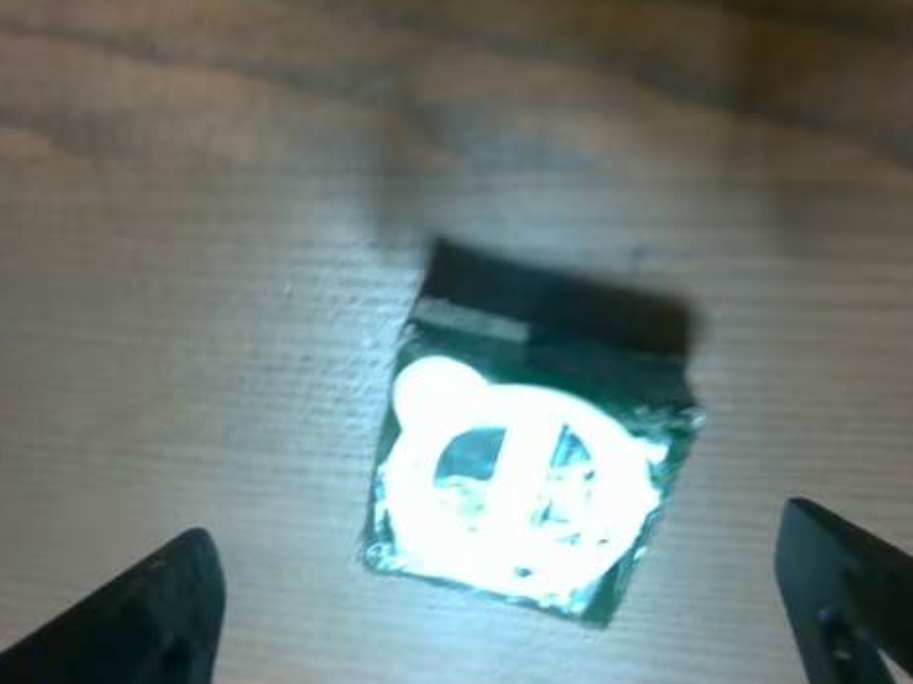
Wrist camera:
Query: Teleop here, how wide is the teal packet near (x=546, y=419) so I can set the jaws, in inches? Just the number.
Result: 2.3
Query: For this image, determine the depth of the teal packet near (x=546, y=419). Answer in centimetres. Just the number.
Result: 12.5
